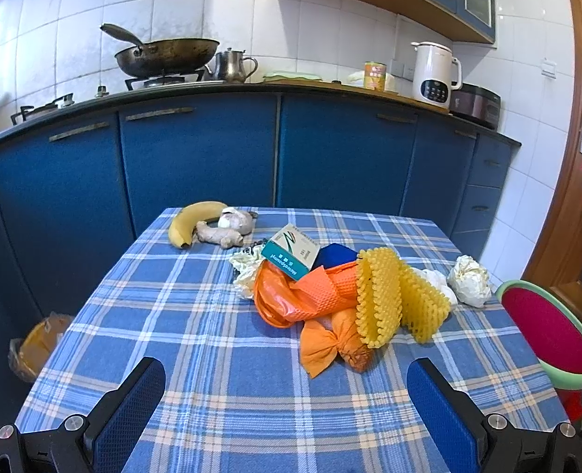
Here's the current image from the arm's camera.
How far do you reckon the ginger root at pixel [221, 236] is from point [234, 137] (centimeters)? Approx. 34.7 cm.
Quick check: how far is the orange plastic bag at pixel [295, 296] from the twisted orange wrapper at pixel [326, 343] (centimeters)? Approx. 5.4 cm.
what is distance of the small teal-and-white box at pixel [291, 251] to the camera
Report lengths in centimeters. Approx. 28.1 cm.
Which of the orange plastic bag at pixel [295, 296] and the ginger root at pixel [221, 236] is the camera farther from? The ginger root.
